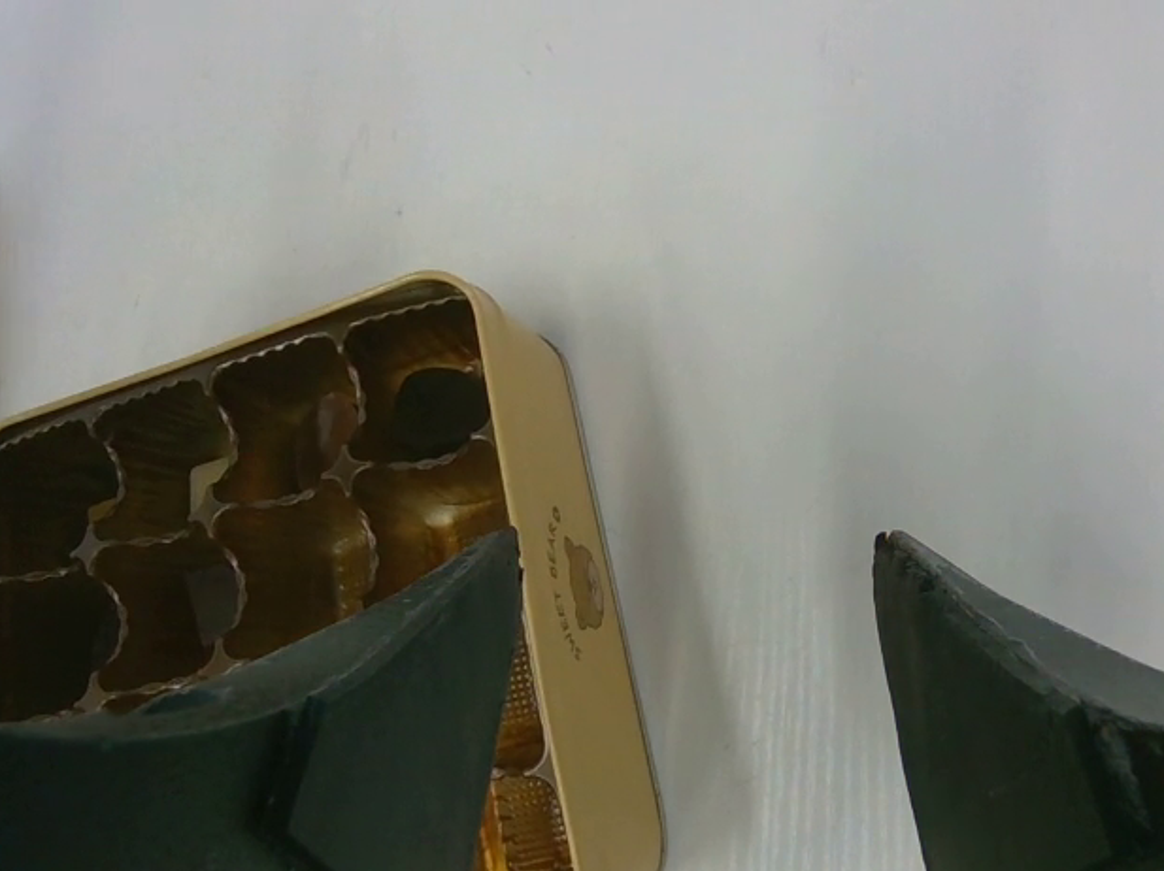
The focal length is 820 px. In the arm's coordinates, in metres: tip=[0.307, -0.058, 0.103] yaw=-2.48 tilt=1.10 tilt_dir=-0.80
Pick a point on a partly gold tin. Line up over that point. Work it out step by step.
Partly gold tin: pixel (204, 508)
Spot straight below the gripper: (769, 576)
Gap right in the image ≈ -0.147 m
Gap up in the image ≈ 0.018 m
Image right, in the arm's axes = (cos(yaw), sin(yaw)) = (cos(-2.48), sin(-2.48)) = (-0.789, -0.614)
Image up, in the arm's axes = (-sin(yaw), cos(yaw)) = (0.614, -0.789)
Move = gap right × image right + gap up × image up = -0.147 × (-0.789, -0.614) + 0.018 × (0.614, -0.789) = (0.127, 0.076) m
Target = tip + move = (0.307, -0.058) + (0.127, 0.076) = (0.434, 0.018) m
Length of the move = √(0.127² + 0.076²) = 0.148 m
Lined up to begin with (within 0.02 m)? 0.148 ≥ 0.02, so no
